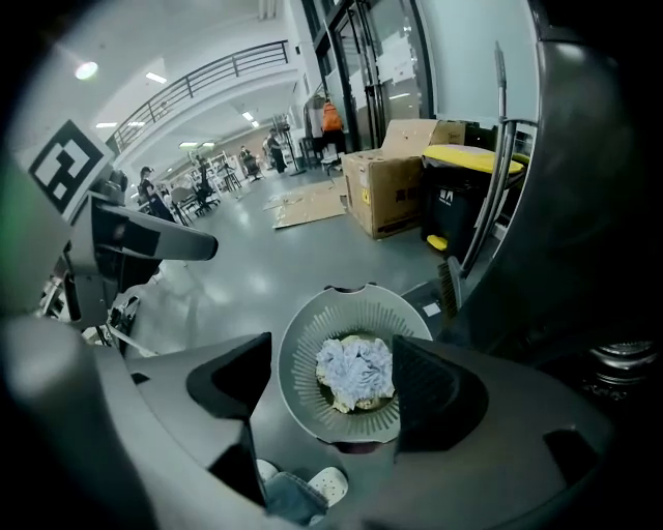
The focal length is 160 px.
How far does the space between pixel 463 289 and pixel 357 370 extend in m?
0.423

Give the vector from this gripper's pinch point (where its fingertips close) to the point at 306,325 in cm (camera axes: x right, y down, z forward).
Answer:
(-6.2, 12.1, 29.9)

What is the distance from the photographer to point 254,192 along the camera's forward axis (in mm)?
2773

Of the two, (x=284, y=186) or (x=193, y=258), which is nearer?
(x=193, y=258)

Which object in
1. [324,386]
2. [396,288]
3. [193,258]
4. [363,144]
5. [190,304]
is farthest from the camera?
[363,144]

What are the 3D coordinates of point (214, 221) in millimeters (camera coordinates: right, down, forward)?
(-1807, -636, 2062)

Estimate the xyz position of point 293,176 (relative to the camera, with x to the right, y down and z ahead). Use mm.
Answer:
(-796, -1811, 3025)

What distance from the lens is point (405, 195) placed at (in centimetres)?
82.8

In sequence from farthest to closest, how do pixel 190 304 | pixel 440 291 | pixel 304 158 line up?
pixel 304 158
pixel 190 304
pixel 440 291

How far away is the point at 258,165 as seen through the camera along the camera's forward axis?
4695mm

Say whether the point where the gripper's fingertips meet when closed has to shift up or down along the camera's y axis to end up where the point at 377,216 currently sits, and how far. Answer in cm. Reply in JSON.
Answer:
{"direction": "up", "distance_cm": 31.9}

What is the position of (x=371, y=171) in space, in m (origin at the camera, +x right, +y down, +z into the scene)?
(0.200, -0.454, 0.706)

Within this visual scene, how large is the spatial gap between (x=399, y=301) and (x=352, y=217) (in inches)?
39.62

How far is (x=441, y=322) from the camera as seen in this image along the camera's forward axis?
21.14 inches

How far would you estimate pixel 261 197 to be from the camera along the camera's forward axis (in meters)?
2.322

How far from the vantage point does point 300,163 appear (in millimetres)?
3627

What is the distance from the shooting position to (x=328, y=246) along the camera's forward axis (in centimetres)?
102.7

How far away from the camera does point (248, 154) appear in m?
4.416

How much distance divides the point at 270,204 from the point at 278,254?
1153 mm

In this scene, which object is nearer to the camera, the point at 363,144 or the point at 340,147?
the point at 363,144

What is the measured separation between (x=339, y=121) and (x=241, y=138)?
4.310m

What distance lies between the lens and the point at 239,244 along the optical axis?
1.302 metres

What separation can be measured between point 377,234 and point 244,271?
925 millimetres

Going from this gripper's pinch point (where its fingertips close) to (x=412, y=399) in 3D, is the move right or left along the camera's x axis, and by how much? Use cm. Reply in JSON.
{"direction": "right", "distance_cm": 4.8}

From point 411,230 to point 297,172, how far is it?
319.6 centimetres

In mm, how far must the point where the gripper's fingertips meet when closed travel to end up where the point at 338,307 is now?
365

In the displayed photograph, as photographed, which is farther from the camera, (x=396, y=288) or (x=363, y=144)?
(x=363, y=144)
